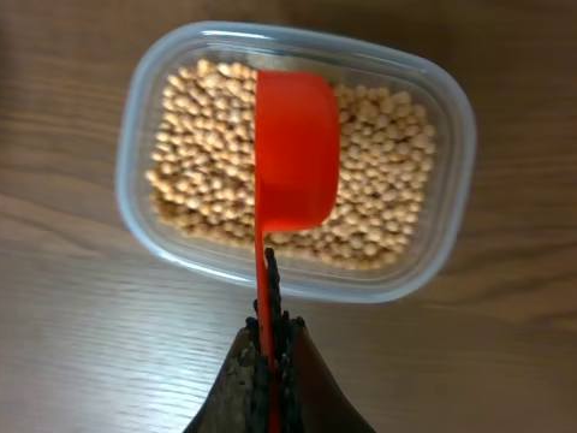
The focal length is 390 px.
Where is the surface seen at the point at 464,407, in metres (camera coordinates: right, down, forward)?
(0.117, 0.127, 0.268)

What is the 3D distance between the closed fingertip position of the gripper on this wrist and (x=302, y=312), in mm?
169

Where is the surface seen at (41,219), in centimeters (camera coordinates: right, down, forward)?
(-16.7, 0.2, 25.1)

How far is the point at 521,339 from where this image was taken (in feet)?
0.87

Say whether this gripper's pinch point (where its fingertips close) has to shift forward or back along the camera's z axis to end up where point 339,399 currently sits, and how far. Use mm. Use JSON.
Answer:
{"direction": "back", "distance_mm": 33}

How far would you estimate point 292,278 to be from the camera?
0.19m

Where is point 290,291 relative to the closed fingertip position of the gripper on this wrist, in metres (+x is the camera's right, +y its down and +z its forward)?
(0.008, 0.002, 0.096)

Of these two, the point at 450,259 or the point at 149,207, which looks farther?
the point at 450,259

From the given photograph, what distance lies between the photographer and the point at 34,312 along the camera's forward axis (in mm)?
258

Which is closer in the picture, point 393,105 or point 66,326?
point 393,105

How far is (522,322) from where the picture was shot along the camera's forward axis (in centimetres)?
26.3

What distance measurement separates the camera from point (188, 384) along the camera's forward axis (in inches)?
10.43

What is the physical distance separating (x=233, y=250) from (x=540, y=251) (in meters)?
0.20

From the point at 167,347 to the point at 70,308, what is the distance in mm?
73

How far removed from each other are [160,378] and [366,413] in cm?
14.3

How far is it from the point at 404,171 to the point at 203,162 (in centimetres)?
10.2

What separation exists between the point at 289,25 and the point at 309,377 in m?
0.23

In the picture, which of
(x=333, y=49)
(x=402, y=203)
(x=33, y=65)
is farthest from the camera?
(x=33, y=65)

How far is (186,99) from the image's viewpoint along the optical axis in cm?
19.0

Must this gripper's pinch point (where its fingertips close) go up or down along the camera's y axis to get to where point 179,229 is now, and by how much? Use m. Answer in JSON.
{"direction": "up", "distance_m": 0.028}

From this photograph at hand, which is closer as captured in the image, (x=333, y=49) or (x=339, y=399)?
(x=339, y=399)

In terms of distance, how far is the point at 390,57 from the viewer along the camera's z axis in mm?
176

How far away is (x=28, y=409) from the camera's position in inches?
10.47

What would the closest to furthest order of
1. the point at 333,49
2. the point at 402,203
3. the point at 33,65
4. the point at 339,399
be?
the point at 339,399, the point at 333,49, the point at 402,203, the point at 33,65

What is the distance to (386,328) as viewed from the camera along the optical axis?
0.26 m

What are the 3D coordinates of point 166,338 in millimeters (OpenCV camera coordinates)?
(-83, 83, 261)
